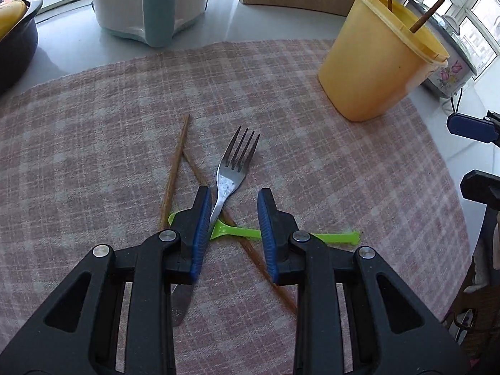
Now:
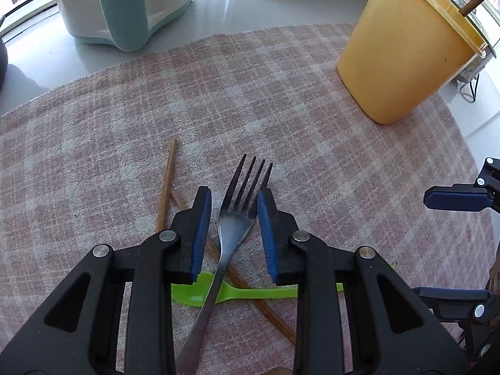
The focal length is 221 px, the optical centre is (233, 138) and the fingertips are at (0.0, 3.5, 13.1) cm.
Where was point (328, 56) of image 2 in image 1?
[311, 65]
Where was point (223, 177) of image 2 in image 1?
[223, 144]
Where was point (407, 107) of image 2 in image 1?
[372, 108]
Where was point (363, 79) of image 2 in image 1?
[338, 84]
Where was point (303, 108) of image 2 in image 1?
[287, 102]
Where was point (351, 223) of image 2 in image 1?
[320, 191]
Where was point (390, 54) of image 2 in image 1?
[357, 64]
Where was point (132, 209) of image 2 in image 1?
[150, 162]
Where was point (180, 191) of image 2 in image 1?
[189, 151]
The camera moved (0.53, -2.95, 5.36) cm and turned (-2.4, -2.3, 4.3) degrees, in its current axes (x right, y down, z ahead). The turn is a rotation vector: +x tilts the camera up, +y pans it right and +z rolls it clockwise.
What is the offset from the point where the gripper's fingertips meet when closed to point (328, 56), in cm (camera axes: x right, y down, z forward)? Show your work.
In image 1: (311, 65)
Lens distortion: too large to triangulate
Estimated depth ≈ 22.6 cm
Right of the camera ≈ 11.0 cm
Down from the camera ≈ -9.4 cm
Offset = (right, down, depth) − fingertips = (11.0, -9.4, 22.6) − (0.0, 3.5, 13.1) = (11.0, -12.9, 9.5) cm
Would closing now pinch that exact spot? no
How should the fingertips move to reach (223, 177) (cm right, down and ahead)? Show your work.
In image 1: (223, 144)
Lens distortion: small
With the camera's turn undone = (223, 144) rotated by (2.4, 2.3, -4.3) degrees = (232, 135)
Disparity in y = 135 − 177 = -42 px
Pixels from centre = 135 − 138 = -3 px
Depth = (focal length × move down − pixels from centre × move ahead) ÷ disparity = (221 × (-2.95) − (-3) × 5.36) ÷ (-42) = (-651.95 − (-16.08)) ÷ (-42) = -635.87 ÷ (-42) = 15.1 cm
Right of the camera ≈ -0.6 cm
Down from the camera ≈ 2.8 cm
Offset = (right, down, depth) − fingertips = (-0.6, 2.8, 15.1) − (0.0, 3.5, 13.1) = (-0.6, -0.7, 2.0) cm
Would closing now pinch that exact spot? no
